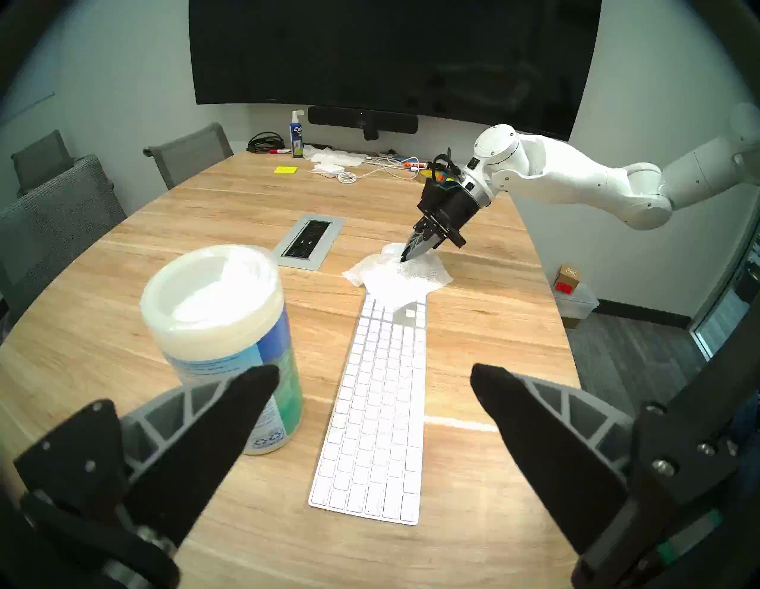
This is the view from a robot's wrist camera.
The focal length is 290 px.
I'm wondering whether the keyboard near x=368, y=475 is less wide than 200mm.
=> yes
Which is nearer in depth, the wipe near x=397, y=283 or the keyboard near x=368, y=475?
=> Between the wipe near x=397, y=283 and the keyboard near x=368, y=475, the one that comes first in depth is the keyboard.
Calculate the distance from the keyboard near x=368, y=475 to the wipe near x=397, y=283.
=> Measured point to point, the keyboard near x=368, y=475 and the wipe near x=397, y=283 are 344mm apart.
